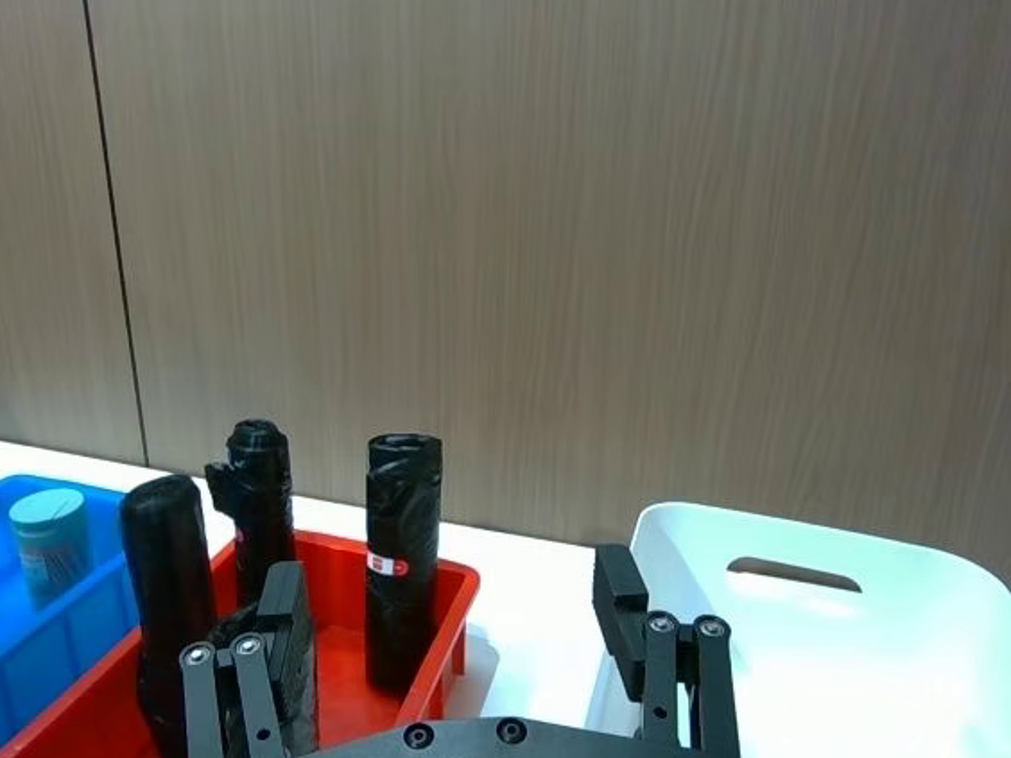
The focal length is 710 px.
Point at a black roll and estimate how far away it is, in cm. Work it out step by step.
Position in the image: (404, 479)
Opposite edges: (401, 690), (405, 434)
Apparent size = sqrt((405 - 401)**2 + (690 - 434)**2) = 256 px
Real size ~ 16.4 cm
Distance from the camera = focal length * real size / apparent size = 710 * 16.4 / 256 = 45.5 cm
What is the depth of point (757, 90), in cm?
46.5
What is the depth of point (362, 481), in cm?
67.6
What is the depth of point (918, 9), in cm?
42.1
